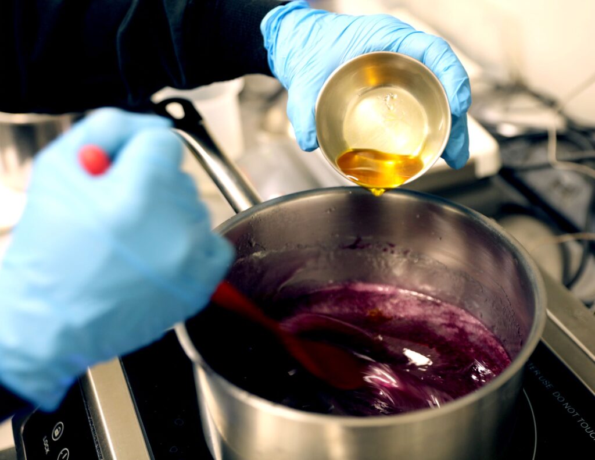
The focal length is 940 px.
I want to know how far the small metal measuring cup at column 383, row 112 is from the camera.
Answer:
About 52.2 cm.
To grasp the small metal measuring cup at column 383, row 112, what opening width is needed?
Answer:
About 7.4 cm.
How long does the saucepan rim measure from end to end?
Answer:
About 15.2 cm.
For the red silicone spatula and the saucepan rim, whose distance to the camera is larger?
Answer:
The red silicone spatula.
